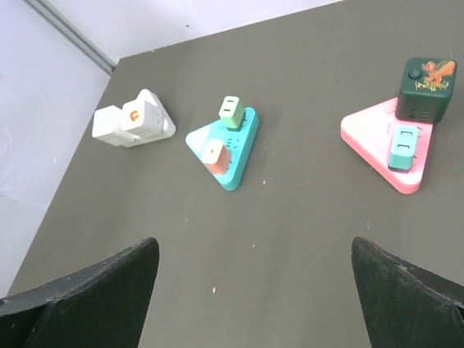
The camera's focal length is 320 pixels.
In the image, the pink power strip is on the right.
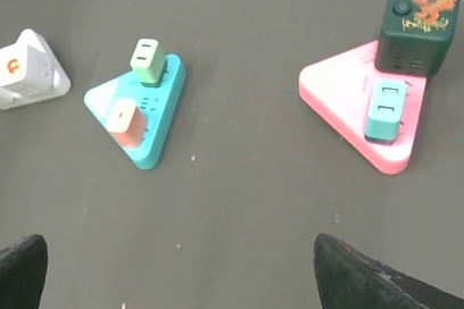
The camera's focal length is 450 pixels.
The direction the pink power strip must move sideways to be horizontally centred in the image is left.
